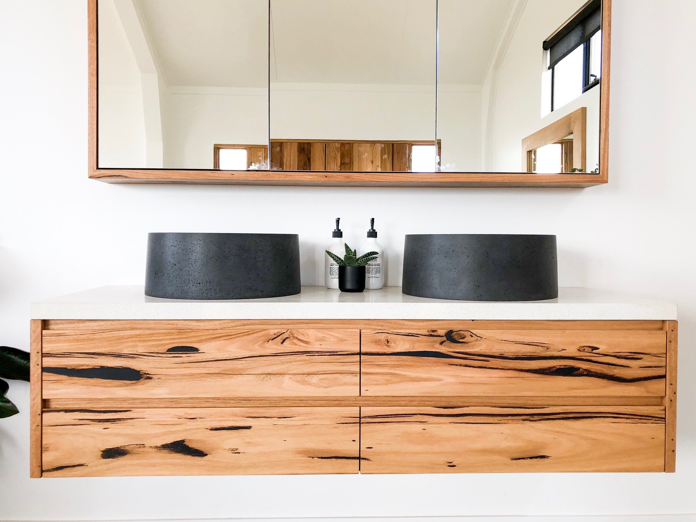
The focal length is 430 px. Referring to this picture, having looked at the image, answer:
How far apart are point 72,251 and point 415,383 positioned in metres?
1.10

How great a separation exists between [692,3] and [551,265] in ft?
3.29

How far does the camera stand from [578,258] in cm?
137

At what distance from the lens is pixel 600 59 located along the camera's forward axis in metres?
1.24

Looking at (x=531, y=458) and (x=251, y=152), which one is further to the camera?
(x=251, y=152)

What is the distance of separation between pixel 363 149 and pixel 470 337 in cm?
61

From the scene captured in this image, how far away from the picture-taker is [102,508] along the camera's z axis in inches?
53.7

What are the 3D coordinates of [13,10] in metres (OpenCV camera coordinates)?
(-1.00, -0.75, 1.30)

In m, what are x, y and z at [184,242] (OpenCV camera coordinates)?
(-0.40, -0.05, 1.05)

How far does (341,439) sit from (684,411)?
117cm

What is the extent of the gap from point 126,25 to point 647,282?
1762 millimetres

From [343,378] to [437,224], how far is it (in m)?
0.62

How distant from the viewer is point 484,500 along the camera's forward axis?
1.40 m

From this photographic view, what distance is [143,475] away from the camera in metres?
0.96

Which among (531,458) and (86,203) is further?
(86,203)

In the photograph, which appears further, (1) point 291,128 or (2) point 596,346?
(1) point 291,128

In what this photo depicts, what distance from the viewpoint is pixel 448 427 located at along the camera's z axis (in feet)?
3.25

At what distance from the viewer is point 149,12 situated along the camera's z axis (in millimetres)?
1239

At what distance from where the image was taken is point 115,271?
1.34 metres

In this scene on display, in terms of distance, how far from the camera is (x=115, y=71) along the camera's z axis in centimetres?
123

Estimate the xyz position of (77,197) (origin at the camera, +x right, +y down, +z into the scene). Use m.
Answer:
(-0.83, -0.19, 1.33)
